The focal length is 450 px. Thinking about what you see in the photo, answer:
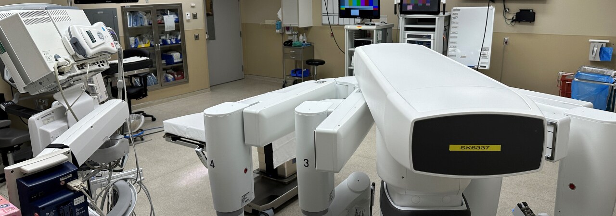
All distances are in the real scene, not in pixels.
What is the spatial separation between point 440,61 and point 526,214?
98 cm

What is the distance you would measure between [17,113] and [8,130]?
32 centimetres

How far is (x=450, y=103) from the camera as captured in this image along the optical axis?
122 centimetres

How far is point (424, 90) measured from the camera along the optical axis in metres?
1.37

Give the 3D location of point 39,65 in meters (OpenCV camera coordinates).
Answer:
(-1.34, -0.21, 2.25)

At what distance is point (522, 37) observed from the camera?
5.58m

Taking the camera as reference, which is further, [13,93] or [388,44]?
[13,93]

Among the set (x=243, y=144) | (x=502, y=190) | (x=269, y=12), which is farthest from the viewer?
(x=269, y=12)

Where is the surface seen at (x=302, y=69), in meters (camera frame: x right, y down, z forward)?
(-0.09, -0.61, 7.20)

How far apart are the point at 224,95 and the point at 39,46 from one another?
4.90 meters

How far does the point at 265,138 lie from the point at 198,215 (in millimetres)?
1455

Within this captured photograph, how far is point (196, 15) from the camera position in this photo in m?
6.89

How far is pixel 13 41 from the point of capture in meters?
2.21

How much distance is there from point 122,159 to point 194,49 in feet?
15.0

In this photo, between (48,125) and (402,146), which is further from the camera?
(48,125)

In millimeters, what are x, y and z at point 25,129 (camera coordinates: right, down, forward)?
(-2879, 218, 4605)

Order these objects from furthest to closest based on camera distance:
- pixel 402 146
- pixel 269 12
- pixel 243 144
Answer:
pixel 269 12 → pixel 243 144 → pixel 402 146

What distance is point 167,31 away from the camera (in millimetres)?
6598

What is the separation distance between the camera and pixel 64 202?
1.43 meters

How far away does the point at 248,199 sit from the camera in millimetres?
2271

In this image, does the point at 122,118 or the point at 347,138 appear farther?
the point at 122,118

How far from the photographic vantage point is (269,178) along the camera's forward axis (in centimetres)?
367

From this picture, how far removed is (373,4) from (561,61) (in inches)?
94.2
